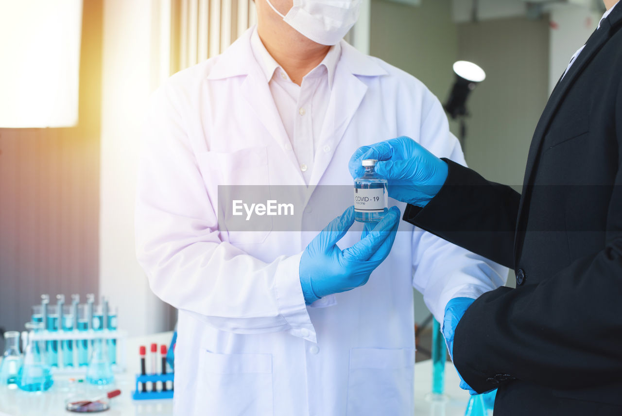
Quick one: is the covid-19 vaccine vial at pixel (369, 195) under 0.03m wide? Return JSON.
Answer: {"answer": false}
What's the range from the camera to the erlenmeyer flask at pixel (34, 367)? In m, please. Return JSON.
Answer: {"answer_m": 1.69}
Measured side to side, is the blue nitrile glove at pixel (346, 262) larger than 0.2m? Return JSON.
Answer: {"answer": false}
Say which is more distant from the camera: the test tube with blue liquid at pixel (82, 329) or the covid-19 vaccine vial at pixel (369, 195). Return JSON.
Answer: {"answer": "test tube with blue liquid"}
